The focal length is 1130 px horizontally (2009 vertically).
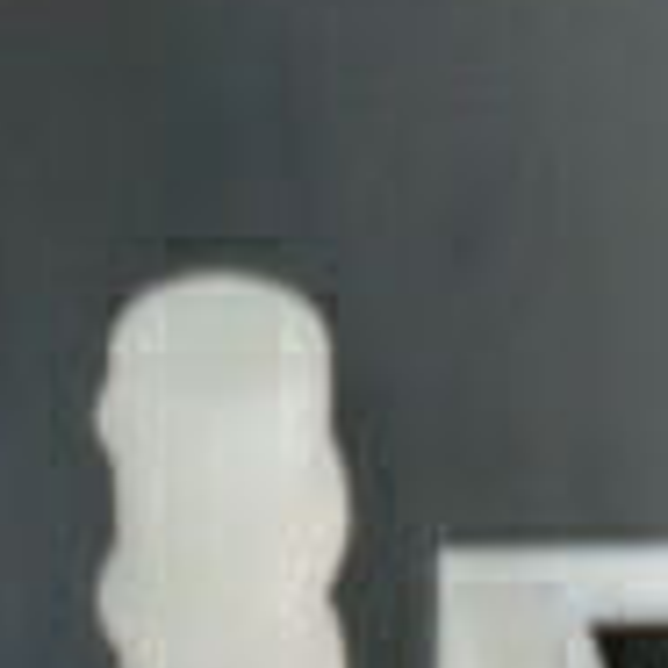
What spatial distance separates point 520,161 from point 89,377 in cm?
6.2

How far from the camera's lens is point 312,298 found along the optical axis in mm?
159

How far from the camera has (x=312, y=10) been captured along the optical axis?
15.6cm

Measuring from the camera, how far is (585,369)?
0.538 ft

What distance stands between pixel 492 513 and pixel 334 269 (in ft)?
0.100

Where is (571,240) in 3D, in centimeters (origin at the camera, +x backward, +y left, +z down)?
(-16.2, -3.3, -0.7)

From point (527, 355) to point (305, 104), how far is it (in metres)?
0.037

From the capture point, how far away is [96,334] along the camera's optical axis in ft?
0.512

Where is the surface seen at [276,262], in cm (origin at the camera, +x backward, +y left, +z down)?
(-15.8, 0.8, -0.6)

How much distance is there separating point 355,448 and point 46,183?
0.048 metres

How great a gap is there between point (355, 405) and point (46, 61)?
51 millimetres

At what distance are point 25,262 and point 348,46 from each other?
48mm

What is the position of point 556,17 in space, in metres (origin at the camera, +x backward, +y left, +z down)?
(-0.159, -0.030, -0.024)

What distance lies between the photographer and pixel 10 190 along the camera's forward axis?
0.153 metres

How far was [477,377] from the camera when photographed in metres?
0.162

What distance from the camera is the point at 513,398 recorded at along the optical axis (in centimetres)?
16.3

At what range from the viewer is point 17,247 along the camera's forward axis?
0.505 ft

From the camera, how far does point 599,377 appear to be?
0.165m
